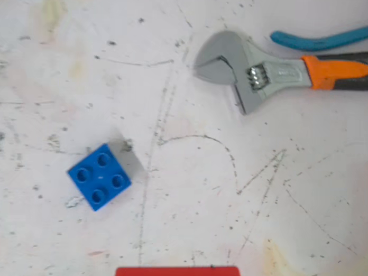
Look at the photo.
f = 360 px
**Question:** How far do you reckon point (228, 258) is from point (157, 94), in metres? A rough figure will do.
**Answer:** ~0.13 metres

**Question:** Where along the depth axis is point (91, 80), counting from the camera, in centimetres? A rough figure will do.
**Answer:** Close to 25 centimetres.

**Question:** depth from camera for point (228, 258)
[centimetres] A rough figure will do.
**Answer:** Its depth is about 27 centimetres.

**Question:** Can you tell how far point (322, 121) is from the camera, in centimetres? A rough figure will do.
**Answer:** 29 centimetres from the camera.

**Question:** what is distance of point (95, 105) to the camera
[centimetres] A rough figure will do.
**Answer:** Roughly 25 centimetres from the viewpoint.

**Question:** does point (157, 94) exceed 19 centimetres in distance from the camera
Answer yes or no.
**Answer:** Yes

